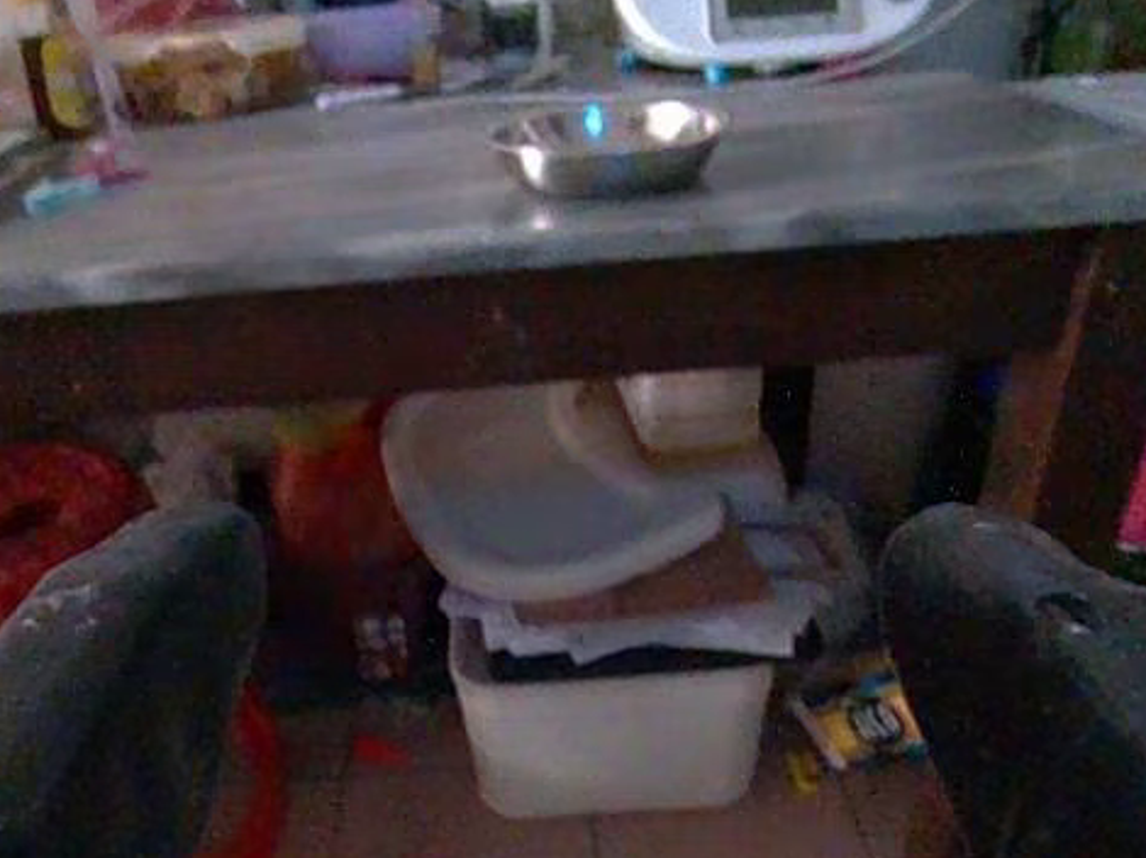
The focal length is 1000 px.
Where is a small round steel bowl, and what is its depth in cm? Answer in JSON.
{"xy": [605, 159], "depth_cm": 49.0}
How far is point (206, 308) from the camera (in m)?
0.487
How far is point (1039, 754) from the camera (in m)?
0.074
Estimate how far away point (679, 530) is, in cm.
93.8
